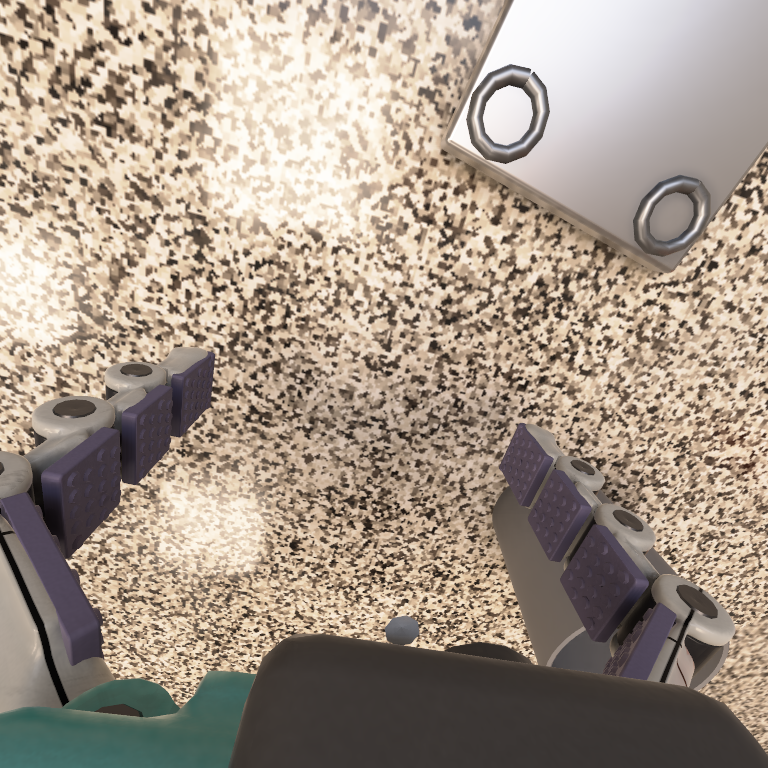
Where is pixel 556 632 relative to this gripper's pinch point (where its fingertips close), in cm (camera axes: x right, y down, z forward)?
(8.4, 10.1, 2.6)

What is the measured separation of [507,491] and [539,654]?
93 millimetres

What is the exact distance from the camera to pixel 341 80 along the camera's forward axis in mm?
168

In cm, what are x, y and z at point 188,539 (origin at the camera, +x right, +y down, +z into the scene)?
(-13.8, 10.9, 27.2)

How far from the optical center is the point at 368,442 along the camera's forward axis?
9.57 inches

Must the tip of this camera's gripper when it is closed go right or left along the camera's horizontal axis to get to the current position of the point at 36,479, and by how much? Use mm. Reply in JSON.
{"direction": "left", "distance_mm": 63}

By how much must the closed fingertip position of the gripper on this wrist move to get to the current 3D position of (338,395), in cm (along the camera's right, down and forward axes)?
(-2.1, -0.5, 8.0)

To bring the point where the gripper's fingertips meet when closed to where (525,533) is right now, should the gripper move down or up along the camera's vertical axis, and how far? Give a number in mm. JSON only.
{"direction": "down", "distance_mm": 75}

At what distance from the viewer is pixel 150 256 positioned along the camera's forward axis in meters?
0.20

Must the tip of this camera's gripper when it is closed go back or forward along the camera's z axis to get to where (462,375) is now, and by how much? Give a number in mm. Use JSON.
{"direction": "forward", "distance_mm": 77}

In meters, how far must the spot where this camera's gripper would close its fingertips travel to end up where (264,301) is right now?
0.10

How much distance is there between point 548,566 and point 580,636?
0.07 m

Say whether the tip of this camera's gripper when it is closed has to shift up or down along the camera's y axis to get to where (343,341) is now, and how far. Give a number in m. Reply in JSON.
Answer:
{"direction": "up", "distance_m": 0.035}

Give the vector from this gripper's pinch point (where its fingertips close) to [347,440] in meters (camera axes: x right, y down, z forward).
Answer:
(-0.017, 0.024, 0.093)

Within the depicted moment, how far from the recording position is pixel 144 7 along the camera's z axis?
0.16 m

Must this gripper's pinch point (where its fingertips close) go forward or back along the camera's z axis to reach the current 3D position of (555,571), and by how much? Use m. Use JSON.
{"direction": "forward", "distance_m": 0.044}

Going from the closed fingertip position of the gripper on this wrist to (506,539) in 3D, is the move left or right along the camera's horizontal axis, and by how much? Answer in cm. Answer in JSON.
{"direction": "right", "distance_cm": 8.2}

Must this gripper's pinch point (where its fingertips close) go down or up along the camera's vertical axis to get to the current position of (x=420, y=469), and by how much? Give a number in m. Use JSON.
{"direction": "down", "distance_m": 0.044}

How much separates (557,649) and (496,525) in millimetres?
90

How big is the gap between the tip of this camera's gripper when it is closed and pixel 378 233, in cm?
9.7
